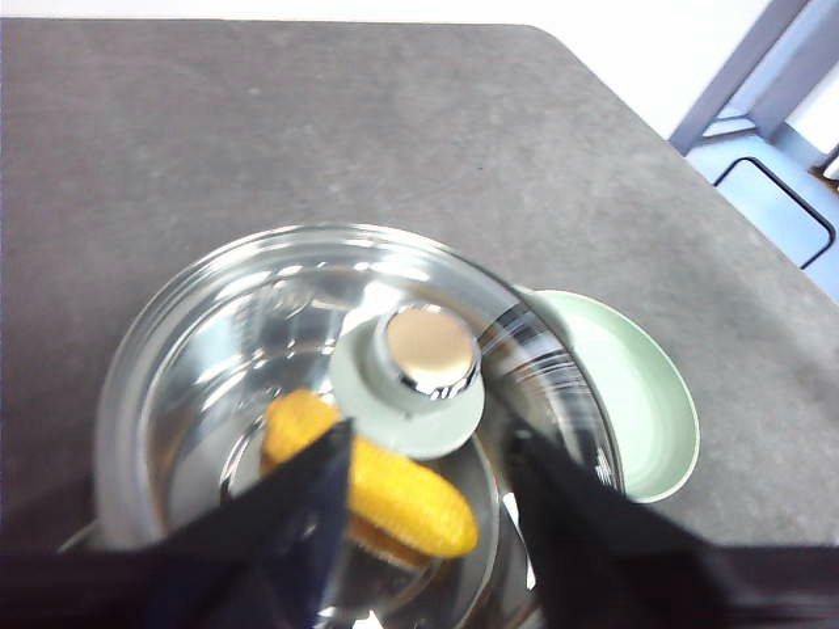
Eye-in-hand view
Along the gripper's pointing direction, how far is the fingertip plane from the stubby yellow corn cob located at (397, 494)?

The stubby yellow corn cob located at (397, 494) is 74 mm ahead.

what correction lines the end effector up with the stubby yellow corn cob located at (397, 494)? horizontal and vertical

12 mm to the left and 72 mm down should do it.

